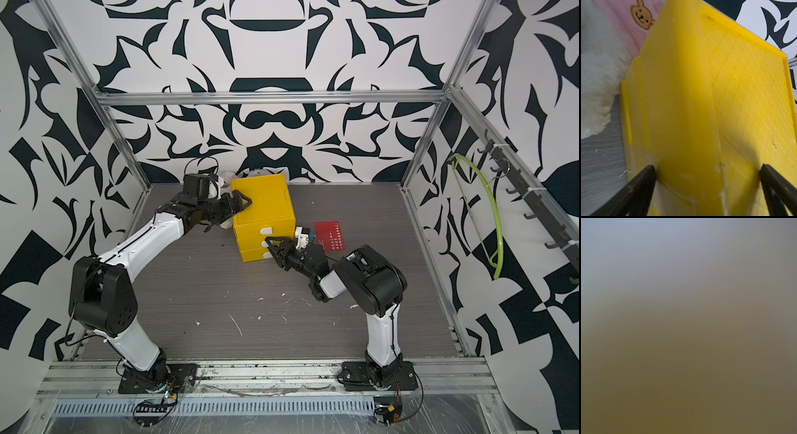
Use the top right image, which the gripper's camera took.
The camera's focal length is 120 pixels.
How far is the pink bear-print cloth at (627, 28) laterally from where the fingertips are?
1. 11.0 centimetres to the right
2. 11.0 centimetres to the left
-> 2
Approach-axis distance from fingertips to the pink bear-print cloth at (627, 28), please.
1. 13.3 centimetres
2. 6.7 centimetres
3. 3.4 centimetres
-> 1
